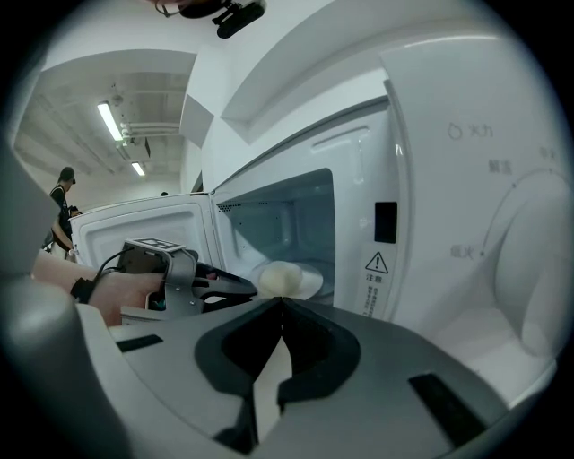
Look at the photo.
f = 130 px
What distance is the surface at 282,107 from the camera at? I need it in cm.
About 43.5cm
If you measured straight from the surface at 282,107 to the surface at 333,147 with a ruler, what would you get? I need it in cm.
About 56.7cm
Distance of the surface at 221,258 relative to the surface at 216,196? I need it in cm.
About 14.4cm
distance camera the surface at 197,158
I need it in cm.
About 113.8cm
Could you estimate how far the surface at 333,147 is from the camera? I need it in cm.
About 7.5cm
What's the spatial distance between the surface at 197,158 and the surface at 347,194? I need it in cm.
About 157.1cm
